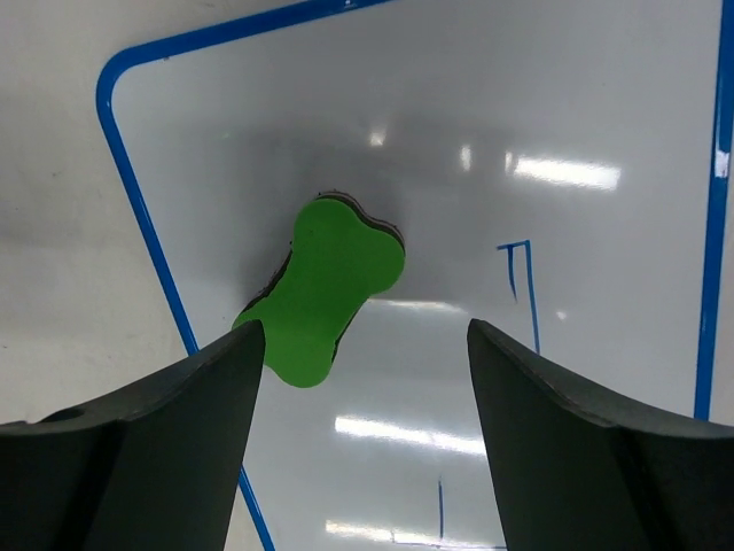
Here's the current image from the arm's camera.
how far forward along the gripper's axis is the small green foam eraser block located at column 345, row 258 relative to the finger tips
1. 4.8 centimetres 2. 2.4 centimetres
2. 2.4 centimetres
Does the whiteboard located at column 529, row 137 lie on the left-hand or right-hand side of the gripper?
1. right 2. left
1. right
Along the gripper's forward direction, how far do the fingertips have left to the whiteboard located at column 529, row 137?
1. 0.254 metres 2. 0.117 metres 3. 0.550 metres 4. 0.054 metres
4. 0.054 metres
